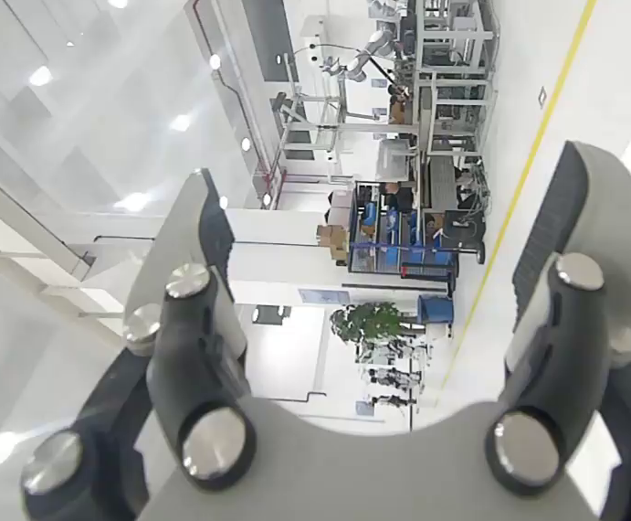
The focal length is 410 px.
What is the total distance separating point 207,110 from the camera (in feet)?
18.98

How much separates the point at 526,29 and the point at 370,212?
285.4 cm

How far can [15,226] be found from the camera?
389.2cm

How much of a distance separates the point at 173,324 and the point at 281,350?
24.329 ft

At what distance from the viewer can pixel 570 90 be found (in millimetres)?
2029

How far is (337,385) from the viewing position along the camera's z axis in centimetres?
722.4

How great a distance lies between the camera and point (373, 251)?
5.21m

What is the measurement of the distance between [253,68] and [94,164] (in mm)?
3088

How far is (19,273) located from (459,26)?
4.99 meters

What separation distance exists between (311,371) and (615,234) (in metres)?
7.44

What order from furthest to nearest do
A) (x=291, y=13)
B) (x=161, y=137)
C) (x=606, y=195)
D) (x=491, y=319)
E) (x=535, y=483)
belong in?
(x=291, y=13) > (x=161, y=137) > (x=491, y=319) > (x=606, y=195) > (x=535, y=483)

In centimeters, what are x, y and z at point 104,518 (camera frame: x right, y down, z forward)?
(-3.1, 3.7, 8.0)

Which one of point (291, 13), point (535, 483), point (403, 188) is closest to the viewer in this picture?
point (535, 483)

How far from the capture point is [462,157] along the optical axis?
419.5cm

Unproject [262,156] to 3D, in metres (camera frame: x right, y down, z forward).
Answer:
(-0.885, -1.833, 6.991)

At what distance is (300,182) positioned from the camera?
6852mm

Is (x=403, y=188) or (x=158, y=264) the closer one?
(x=158, y=264)

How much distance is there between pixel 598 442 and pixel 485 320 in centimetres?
360.6

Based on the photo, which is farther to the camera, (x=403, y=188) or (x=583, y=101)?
(x=403, y=188)

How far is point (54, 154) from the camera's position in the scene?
3.95 metres

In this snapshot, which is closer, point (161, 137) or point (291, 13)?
point (161, 137)

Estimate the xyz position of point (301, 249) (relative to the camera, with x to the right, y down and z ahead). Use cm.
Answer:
(-14.4, -20.8, 562.0)

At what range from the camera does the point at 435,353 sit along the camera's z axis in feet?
19.57
